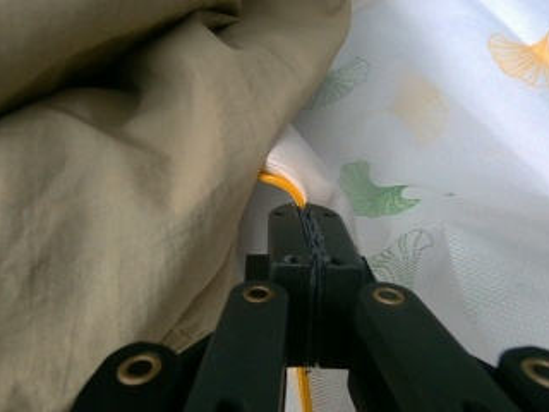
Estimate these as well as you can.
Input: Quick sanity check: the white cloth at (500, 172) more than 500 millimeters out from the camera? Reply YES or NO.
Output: NO
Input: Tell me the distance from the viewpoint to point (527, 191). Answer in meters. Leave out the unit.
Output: 0.194
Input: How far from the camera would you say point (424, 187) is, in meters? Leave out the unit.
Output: 0.206
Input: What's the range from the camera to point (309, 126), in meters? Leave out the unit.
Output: 0.236
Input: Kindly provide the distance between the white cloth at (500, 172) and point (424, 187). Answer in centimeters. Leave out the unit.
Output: 3.9
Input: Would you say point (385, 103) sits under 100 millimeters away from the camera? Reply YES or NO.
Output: NO
